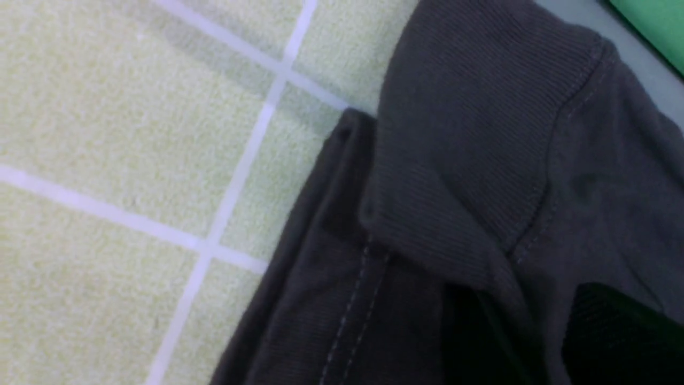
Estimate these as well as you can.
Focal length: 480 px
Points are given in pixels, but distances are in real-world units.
The vector from the spot at x=512, y=113 to the spot at x=121, y=154 has a length of 8.9 cm.
Of the spot at x=121, y=154 and the spot at x=350, y=53, the one farther from the camera is the spot at x=350, y=53.
The image puts the spot at x=566, y=46 at a depth of 12.3 cm.
